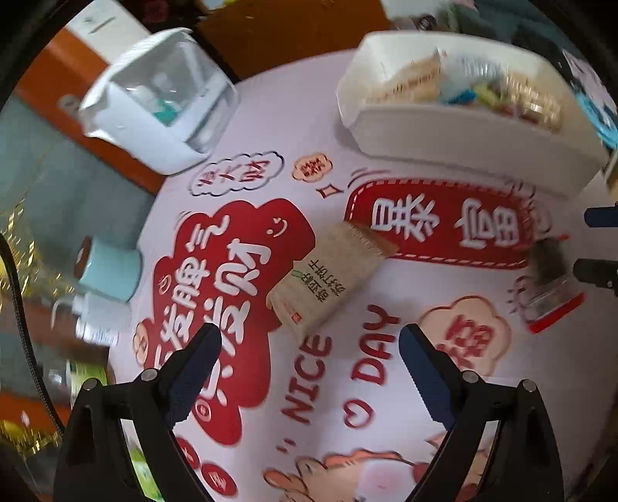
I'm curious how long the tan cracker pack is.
125 mm
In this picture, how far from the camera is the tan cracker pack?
221 mm
